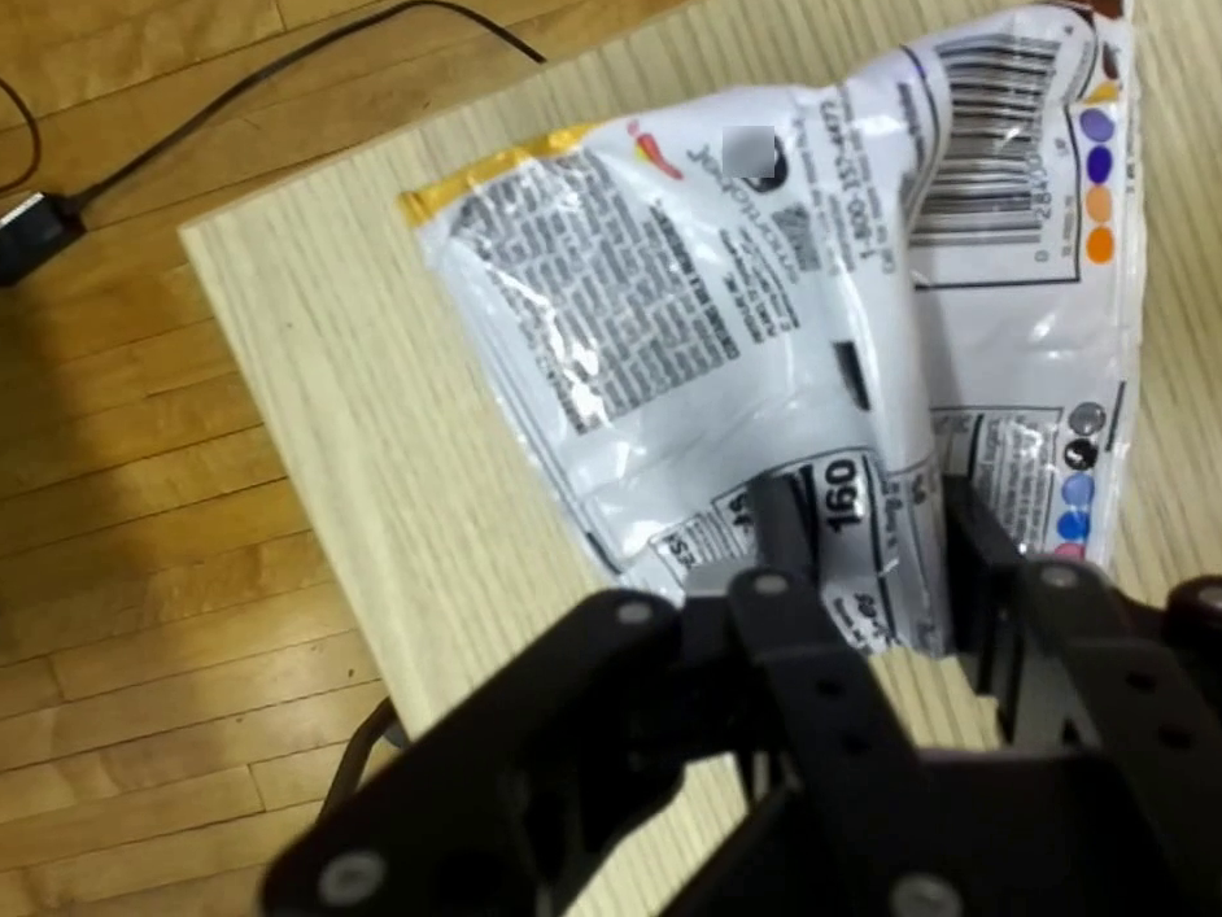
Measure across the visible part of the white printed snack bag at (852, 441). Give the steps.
Actual size: about 9.0 cm
Edge pixels: (762, 85), (905, 648)
Size in pixels = sqrt((905 - 762)^2 + (648 - 85)^2) = 581 px
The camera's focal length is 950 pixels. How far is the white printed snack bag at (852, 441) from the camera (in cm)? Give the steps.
Depth = focal length * actual size / size in pixels = 950 * 9.0 / 581 = 14.7 cm
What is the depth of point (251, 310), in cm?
20.1
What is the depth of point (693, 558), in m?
0.16
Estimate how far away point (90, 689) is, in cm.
104.6
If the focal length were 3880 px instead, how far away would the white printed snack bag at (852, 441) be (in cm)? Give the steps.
Depth = focal length * actual size / size in pixels = 3880 * 9.0 / 581 = 60.1 cm
